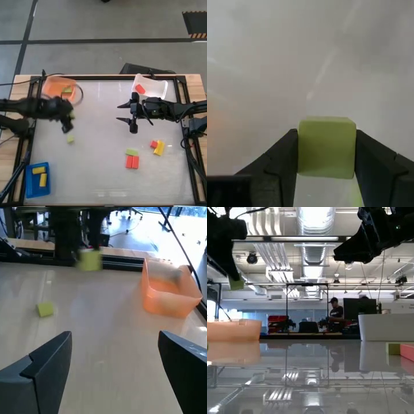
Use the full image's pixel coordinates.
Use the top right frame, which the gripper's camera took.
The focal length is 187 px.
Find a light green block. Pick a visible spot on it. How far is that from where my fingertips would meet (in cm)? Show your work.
Where the fingertips would meet: pixel (325, 138), depth ≈ 11.0 cm
Light green block: pixel (326, 146), depth ≈ 10.4 cm
Forward = object depth - fingertip depth = 10.4 - 11.0 = -0.6 cm
Right of the fingertips ≈ 0.0 cm
Down from the fingertips ≈ 0.4 cm
Distance = sqrt(forward^2 + right^2 + down^2) = sqrt((-0.6)^2 + 0.0^2 + 0.4^2) = 0.7 cm
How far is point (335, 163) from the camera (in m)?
0.103
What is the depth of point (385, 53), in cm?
28.5
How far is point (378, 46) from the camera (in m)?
0.289
